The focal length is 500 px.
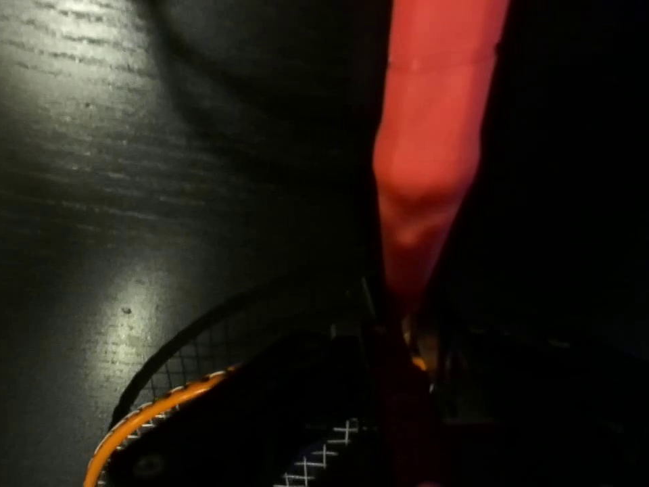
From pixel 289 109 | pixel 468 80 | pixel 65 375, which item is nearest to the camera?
pixel 468 80

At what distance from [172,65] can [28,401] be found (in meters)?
0.178

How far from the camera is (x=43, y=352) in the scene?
21.5 centimetres

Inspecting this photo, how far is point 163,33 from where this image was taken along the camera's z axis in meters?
0.149

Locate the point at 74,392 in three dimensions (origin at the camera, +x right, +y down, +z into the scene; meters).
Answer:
(-0.116, 0.069, 0.228)

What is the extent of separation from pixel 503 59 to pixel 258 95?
0.077 m

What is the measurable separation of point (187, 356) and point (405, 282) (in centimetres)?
11.2

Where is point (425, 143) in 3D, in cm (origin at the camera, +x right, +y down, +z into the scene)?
(2.7, -2.7, 13.6)

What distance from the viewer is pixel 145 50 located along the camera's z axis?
0.152m

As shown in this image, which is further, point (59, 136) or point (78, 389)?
point (78, 389)

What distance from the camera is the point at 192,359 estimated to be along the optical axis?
21.7cm

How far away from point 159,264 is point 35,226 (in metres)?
0.047

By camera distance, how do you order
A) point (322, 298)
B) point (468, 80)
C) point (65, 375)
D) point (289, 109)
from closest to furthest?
1. point (468, 80)
2. point (289, 109)
3. point (322, 298)
4. point (65, 375)

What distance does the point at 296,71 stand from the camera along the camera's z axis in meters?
0.155

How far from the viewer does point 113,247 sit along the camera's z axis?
18.7 cm

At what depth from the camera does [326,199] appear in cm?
17.8

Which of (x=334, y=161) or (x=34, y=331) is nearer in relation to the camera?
(x=334, y=161)

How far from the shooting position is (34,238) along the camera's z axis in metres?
0.186

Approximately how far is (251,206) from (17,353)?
0.130m

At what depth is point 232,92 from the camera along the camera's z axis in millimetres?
158

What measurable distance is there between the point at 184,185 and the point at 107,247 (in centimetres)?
4.2

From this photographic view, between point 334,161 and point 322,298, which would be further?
point 322,298

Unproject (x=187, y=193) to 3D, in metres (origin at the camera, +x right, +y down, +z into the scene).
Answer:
(-0.049, -0.018, 0.176)
